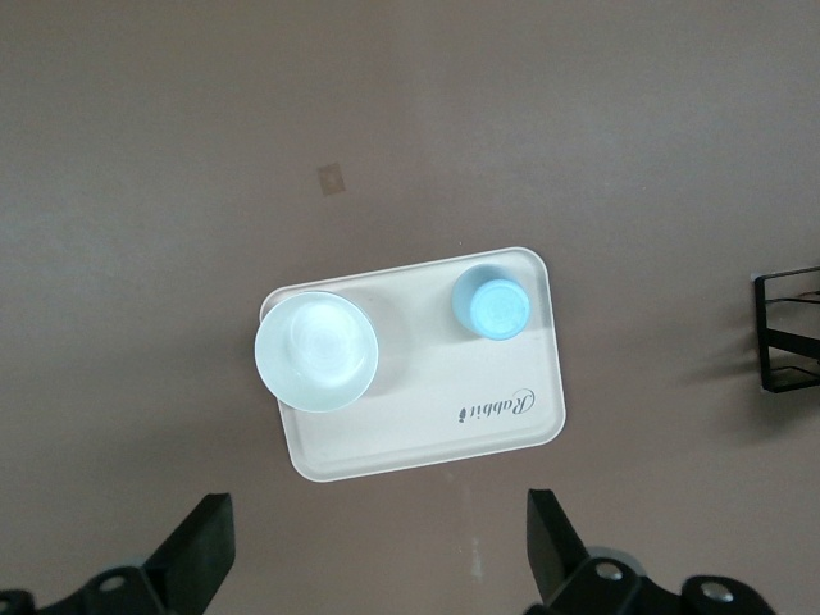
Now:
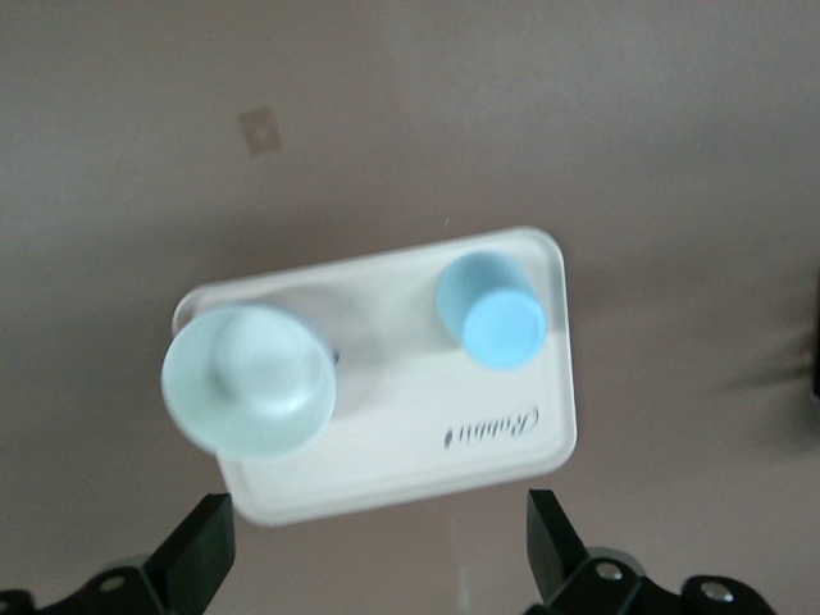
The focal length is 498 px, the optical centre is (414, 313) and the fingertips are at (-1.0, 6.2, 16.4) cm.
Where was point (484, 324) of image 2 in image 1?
[485, 301]
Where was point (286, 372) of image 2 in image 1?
[340, 350]
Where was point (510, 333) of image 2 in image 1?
[504, 309]
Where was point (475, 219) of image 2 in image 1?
[481, 241]
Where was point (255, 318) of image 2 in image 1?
[320, 307]
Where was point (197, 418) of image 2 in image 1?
[273, 381]
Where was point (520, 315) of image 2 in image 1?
[510, 295]
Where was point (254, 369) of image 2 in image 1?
[317, 348]
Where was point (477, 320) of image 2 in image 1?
[480, 299]
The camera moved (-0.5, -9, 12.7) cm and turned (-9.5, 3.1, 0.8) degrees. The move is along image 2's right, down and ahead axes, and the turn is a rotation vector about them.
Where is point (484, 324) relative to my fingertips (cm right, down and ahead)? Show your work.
Match in image 1: (485, 301)
Lens distortion: small
With the camera's turn undone = (485, 301) rotated by (9.5, -3.1, -0.8) degrees = (458, 217)
Parallax in y = 217 - 324 = -107 px
Pixels from centre = 217 - 313 = -96 px
Depth = (focal length * move down - pixels from centre * move ahead) / parallax = (498 * (-9) - (-96) * 12.7) / (-107) = (-4482 - (-1219.2)) / (-107) = -3262.8 / (-107) = 30.5 cm
Right of the camera = (x - centre x) * depth / focal length = (484 - 414) * 30.5 / 498 = 4.3 cm
Down from the camera = (y - centre y) * depth / focal length = (324 - 313) * 30.5 / 498 = 0.7 cm
Offset = (right, down, depth) - fingertips = (4.3, 0.7, 30.5) - (-1.0, 6.2, 16.4) = (5.3, -5.5, 14.1) cm
Between the fingers? no
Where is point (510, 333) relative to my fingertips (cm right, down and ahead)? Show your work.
Match in image 1: (504, 309)
Lens distortion: small
With the camera's turn undone = (504, 309) rotated by (9.5, -3.1, -0.8) degrees = (477, 225)
Parallax in y = 225 - 333 = -108 px
Pixels from centre = 225 - 313 = -88 px
Depth = (focal length * move down - pixels from centre * move ahead) / parallax = (498 * (-9) - (-88) * 12.7) / (-108) = (-4482 - (-1117.6)) / (-108) = -3364.4 / (-108) = 31.2 cm
Right of the camera = (x - centre x) * depth / focal length = (510 - 414) * 31.2 / 498 = 6.0 cm
Down from the camera = (y - centre y) * depth / focal length = (333 - 313) * 31.2 / 498 = 1.3 cm
Offset = (right, down, depth) - fingertips = (6.0, 1.3, 31.2) - (-1.0, 6.2, 16.4) = (7.0, -4.9, 14.8) cm
Between the fingers? no
